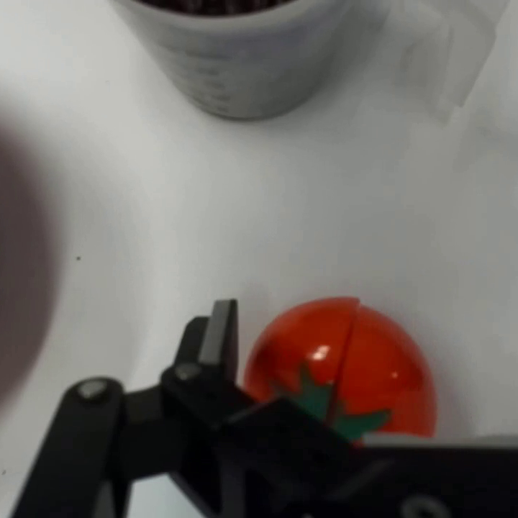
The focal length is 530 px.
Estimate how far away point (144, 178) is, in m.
0.201
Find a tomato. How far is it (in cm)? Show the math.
Location: (335, 358)
Endpoints: (264, 330), (435, 405)
Size in pixels = sqrt((435 - 264)^2 + (405 - 330)^2) = 187 px
Physical size ≈ 5.7 cm
Distance from the camera = focal length * physical size / size in pixels = 530 * 5.7 / 187 = 16.2 cm
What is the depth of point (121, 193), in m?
0.201
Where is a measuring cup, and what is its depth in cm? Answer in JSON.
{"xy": [242, 62], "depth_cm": 13.7}
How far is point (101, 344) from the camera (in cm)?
19.7
